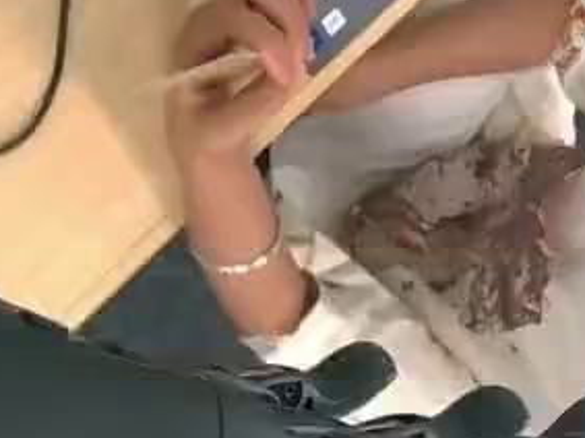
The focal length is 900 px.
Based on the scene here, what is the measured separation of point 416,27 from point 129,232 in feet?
0.984

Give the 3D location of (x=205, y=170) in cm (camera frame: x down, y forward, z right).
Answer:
(-3.0, 56.2, -4.9)

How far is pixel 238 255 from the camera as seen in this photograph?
0.622 m

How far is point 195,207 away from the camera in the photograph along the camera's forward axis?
0.588 metres

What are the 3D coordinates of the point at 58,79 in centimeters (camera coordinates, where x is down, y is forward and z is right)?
(-8.0, 54.8, -12.8)

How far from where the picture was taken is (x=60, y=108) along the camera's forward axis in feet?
1.828

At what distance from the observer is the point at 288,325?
0.694 meters

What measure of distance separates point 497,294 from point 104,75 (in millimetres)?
388

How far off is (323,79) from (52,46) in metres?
0.185

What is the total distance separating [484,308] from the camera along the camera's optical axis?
2.544ft

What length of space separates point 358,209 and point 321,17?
33.5cm

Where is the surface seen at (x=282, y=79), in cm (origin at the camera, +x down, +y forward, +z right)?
(-7.4, 48.2, -0.4)

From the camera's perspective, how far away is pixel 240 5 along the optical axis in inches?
19.06

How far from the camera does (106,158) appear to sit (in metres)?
0.592

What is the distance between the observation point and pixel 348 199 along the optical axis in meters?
0.907

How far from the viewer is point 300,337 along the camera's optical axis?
0.707 meters
